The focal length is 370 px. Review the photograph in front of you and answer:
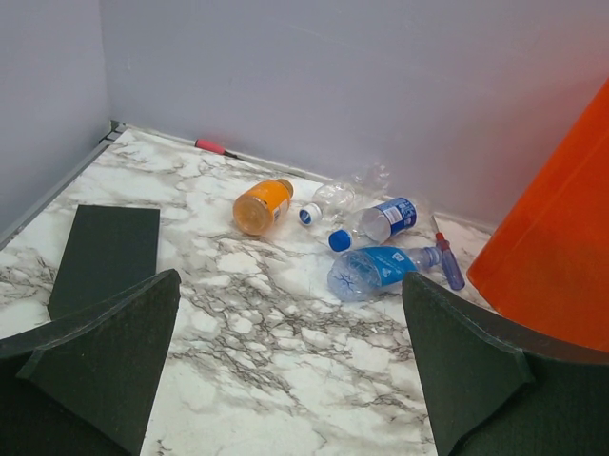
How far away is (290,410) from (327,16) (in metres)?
0.543

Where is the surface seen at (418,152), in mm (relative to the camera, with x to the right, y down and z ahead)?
(204, -148, 687)

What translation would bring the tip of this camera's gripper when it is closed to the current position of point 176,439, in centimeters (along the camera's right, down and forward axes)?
(-11.3, 17.0, 18.9)

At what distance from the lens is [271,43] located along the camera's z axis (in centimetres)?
59.1

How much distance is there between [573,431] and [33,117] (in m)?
0.625

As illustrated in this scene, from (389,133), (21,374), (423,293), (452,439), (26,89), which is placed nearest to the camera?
(21,374)

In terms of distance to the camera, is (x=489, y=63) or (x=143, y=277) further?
(x=489, y=63)

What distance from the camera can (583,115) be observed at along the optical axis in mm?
443

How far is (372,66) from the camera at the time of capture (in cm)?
59.9

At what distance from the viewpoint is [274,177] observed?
2.243 ft

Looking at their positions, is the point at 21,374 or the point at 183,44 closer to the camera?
the point at 21,374

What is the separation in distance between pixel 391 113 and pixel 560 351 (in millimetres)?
627

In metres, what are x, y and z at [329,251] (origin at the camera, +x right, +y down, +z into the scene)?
(0.034, 0.029, 0.578)

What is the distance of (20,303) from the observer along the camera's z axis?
388 mm

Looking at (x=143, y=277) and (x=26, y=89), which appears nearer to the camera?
(x=143, y=277)

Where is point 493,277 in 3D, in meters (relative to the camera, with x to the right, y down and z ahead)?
(0.289, 0.070, 0.576)

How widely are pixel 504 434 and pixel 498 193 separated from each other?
74.0 centimetres

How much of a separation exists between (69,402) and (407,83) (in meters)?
0.639

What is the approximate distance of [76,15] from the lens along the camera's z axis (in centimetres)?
52.5

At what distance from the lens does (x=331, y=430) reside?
0.381 metres

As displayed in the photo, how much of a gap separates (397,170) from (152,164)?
0.440 m

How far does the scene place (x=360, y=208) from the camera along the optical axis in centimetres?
65.6

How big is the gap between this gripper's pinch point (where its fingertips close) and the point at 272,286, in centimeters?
35.4

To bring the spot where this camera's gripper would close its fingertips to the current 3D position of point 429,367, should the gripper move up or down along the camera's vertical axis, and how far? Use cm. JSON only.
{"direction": "down", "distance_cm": 2.4}

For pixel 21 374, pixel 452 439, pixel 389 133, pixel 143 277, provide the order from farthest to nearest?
1. pixel 389 133
2. pixel 143 277
3. pixel 452 439
4. pixel 21 374

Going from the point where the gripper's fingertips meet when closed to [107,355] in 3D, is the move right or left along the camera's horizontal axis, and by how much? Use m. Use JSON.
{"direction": "left", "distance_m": 0.045}

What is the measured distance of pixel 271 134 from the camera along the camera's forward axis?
0.693m
